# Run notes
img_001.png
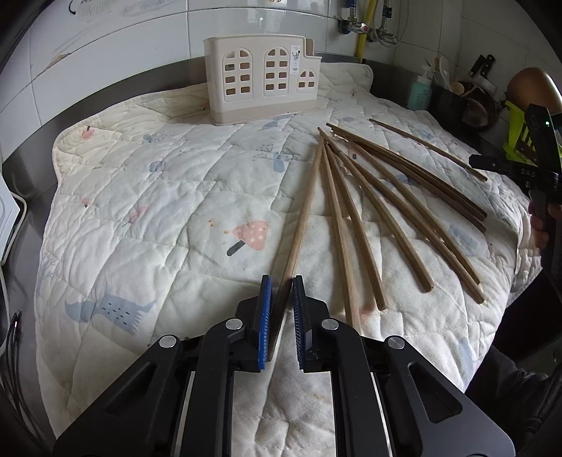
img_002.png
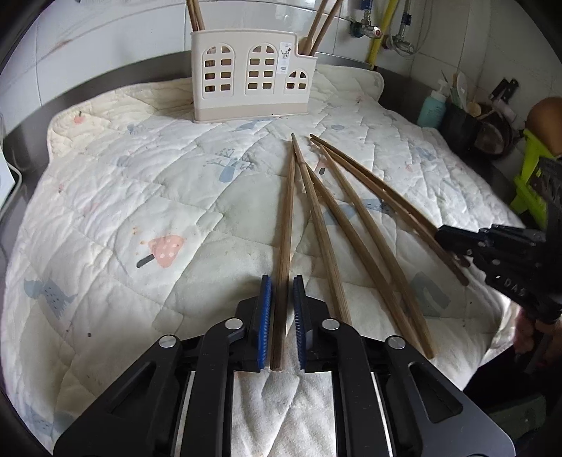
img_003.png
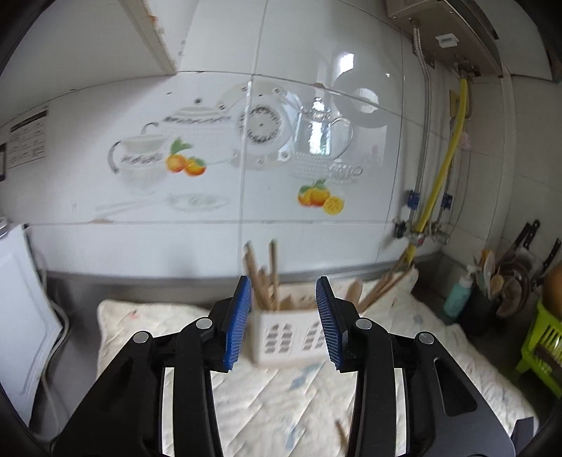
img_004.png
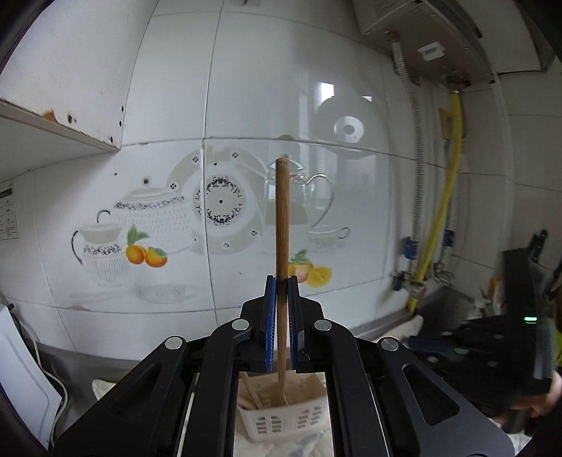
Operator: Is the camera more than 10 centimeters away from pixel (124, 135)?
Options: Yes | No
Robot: Yes
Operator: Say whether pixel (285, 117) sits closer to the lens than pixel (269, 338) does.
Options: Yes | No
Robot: No
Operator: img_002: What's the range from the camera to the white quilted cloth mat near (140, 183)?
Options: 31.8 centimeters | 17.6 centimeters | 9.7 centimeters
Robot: 17.6 centimeters
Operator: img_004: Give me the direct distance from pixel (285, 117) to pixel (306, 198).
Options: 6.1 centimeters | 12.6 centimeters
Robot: 12.6 centimeters
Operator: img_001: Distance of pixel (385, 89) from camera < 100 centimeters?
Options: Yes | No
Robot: Yes
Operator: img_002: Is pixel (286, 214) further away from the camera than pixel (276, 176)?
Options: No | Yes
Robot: No
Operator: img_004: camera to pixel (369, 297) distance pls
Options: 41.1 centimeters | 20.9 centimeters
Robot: 41.1 centimeters
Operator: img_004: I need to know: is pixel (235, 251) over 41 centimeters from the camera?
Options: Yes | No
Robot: No
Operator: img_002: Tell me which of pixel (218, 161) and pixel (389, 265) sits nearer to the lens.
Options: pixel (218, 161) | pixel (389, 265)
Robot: pixel (389, 265)
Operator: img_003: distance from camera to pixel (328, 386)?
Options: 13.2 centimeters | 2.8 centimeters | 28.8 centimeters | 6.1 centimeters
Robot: 28.8 centimeters
